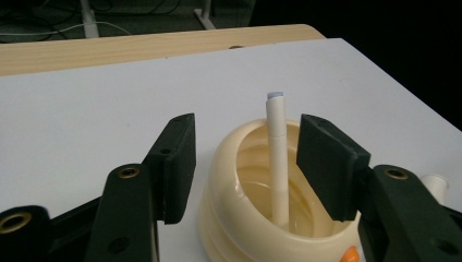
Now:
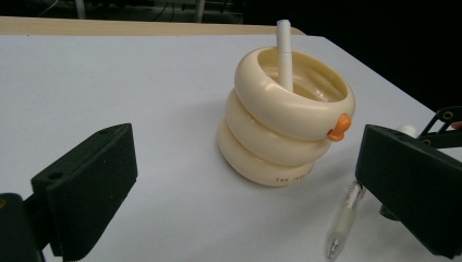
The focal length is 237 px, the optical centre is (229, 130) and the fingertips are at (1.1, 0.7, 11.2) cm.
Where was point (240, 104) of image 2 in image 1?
[214, 215]
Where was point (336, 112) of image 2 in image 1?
[334, 251]
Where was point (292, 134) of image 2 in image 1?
out of view
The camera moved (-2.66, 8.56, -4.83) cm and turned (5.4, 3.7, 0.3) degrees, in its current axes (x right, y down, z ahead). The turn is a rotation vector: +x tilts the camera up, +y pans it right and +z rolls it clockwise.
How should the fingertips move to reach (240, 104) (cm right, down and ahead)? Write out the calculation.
Match in image 1: (214, 215)
Lens distortion: small
Corrected for the turn = (214, 215) rotated by (-5.4, -3.7, -0.3) degrees = (198, 242)
Parallax in y = 242 - 104 = 138 px
Pixels from centre = 242 - 130 = 112 px
Depth = (focal length * move down - pixels from centre * move ahead) / parallax = (237 * 8.56 - 112 * (-4.83)) / 138 = (2028.72 - (-540.96)) / 138 = 2569.68 / 138 = 18.6 cm
Right of the camera = (x - centre x) * depth / focal length = (240 - 229) * 18.6 / 237 = 0.9 cm
Down from the camera = (y - centre y) * depth / focal length = (104 - 130) * 18.6 / 237 = -2.0 cm
From the fingertips = (right, down, depth) - fingertips = (0.9, -2.0, 18.6) - (1.1, 0.7, 11.2) = (-0.2, -2.7, 7.4) cm
If I closed now, would that point be between the fingertips? no
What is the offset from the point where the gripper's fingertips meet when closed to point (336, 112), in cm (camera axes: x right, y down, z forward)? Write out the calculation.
Match in image 1: (334, 251)
Lens distortion: small
Corrected for the turn = (334, 251) rotated by (-5.4, -3.7, -0.3) degrees = (322, 276)
Parallax in y = 276 - 112 = 164 px
Pixels from centre = 276 - 130 = 146 px
Depth = (focal length * move down - pixels from centre * move ahead) / parallax = (237 * 8.56 - 146 * (-4.83)) / 164 = (2028.72 - (-705.18)) / 164 = 2733.9 / 164 = 16.7 cm
Right of the camera = (x - centre x) * depth / focal length = (336 - 229) * 16.7 / 237 = 7.5 cm
Down from the camera = (y - centre y) * depth / focal length = (112 - 130) * 16.7 / 237 = -1.3 cm
From the fingertips = (right, down, depth) - fingertips = (7.5, -1.3, 16.7) - (1.1, 0.7, 11.2) = (6.4, -2.0, 5.5) cm
If I closed now, would that point be between the fingertips? no
